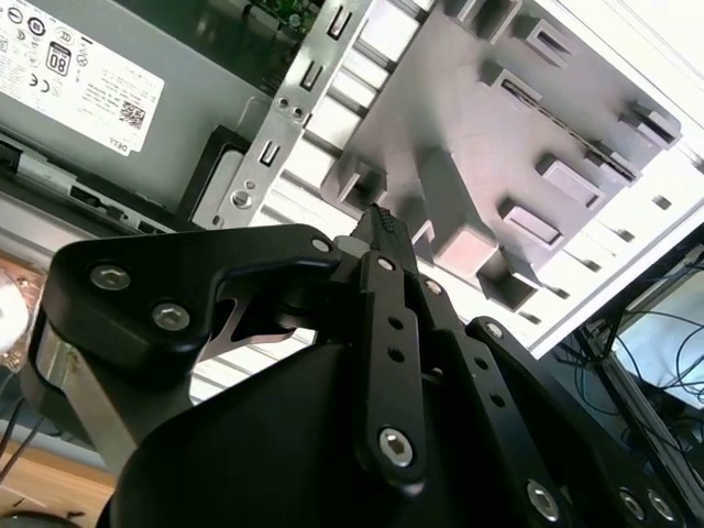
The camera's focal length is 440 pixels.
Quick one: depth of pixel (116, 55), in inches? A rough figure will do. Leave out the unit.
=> 7
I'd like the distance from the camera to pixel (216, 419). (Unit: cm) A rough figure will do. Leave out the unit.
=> 7
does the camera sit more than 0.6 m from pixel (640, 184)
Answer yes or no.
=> No.
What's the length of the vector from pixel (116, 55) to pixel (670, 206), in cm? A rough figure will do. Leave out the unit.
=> 43
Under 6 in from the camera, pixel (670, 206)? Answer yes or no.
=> No.
